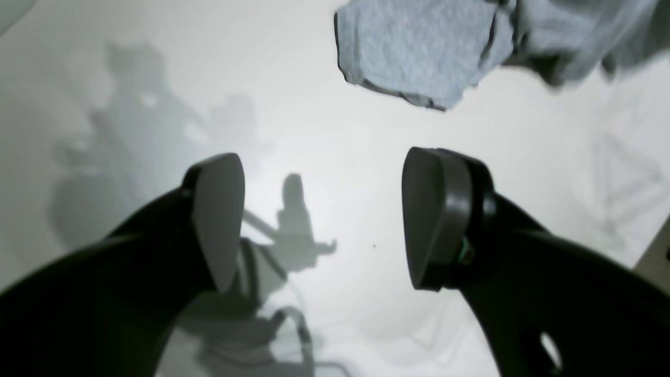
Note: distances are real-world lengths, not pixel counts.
Work out how far the point at (286, 111) is from the point at (20, 89). Reply in plain English.
Answer: Going straight from the point at (286, 111) to the point at (20, 89) covers 27.1 cm.
Depth of the point at (233, 22) from the viewer? Reply in plain English.
Answer: The range from the camera to the point at (233, 22) is 36.7 cm.
Tell me the distance from the camera to the point at (20, 89). Reply in plain English.
Answer: The distance from the camera to the point at (20, 89) is 32.6 cm.
Need to know how much deeper the point at (623, 46) is than the point at (115, 100). Reply in plain English.
Answer: The camera's distance to the point at (623, 46) is greater than its distance to the point at (115, 100) by 10.7 cm.
Identify whichever of the point at (286, 111) and the point at (551, 218) lies farther from the camera. Reply in plain English.
Answer: Between the point at (286, 111) and the point at (551, 218), the greater distance from the camera belongs to the point at (551, 218).
